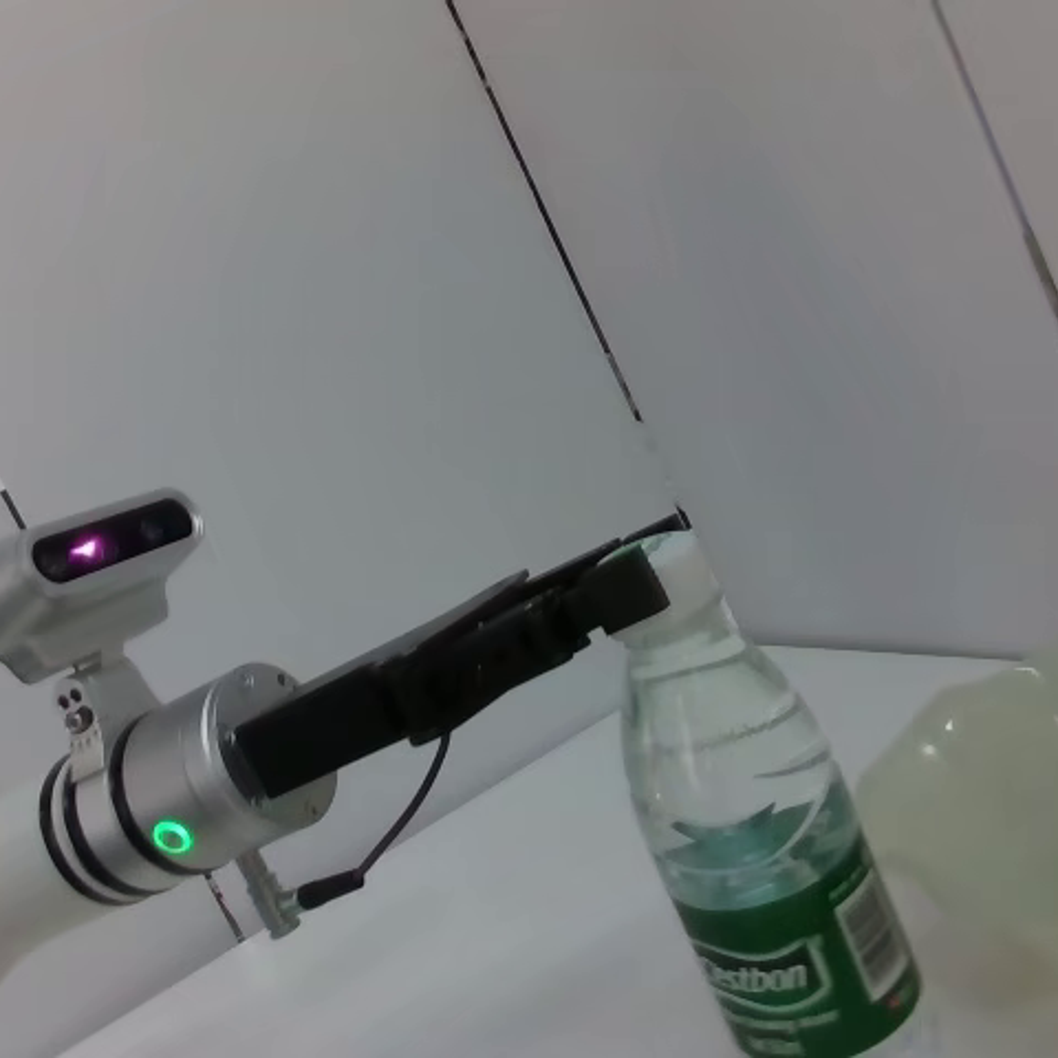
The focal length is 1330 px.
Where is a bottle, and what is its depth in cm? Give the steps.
Location: (741, 799)
Endpoints: (651, 852), (840, 778)
Span in pixels = sqrt((840 - 651)**2 + (852 - 778)**2) = 203 px
Actual span ~ 6.0 cm
Depth = focal length * actual span / span in pixels = 1330 * 6.0 / 203 = 39.3 cm
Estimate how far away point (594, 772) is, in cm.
83.5
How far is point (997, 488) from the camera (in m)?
0.655
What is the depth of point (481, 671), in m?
0.390
